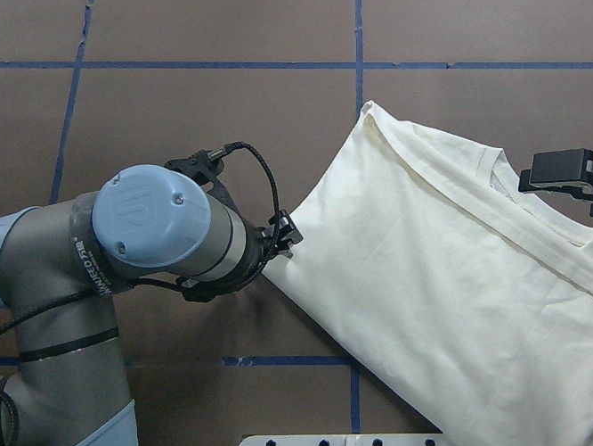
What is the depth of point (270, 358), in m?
0.76
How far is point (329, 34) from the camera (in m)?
0.92
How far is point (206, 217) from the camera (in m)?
0.50
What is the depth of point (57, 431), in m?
0.47
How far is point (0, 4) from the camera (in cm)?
93.3
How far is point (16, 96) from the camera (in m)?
0.88
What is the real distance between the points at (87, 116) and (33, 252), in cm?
41.9
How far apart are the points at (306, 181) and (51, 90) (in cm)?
39.2
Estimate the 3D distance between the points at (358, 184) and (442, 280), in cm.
16.1
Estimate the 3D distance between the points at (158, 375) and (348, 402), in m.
0.23
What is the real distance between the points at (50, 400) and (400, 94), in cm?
56.6
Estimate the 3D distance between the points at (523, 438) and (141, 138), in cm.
61.5
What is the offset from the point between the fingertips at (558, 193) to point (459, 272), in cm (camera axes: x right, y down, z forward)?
-7.2, 11.5, 17.8
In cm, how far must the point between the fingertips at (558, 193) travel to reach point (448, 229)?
22.6
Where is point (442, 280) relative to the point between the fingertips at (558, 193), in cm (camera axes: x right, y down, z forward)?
-9.4, 12.4, 17.0
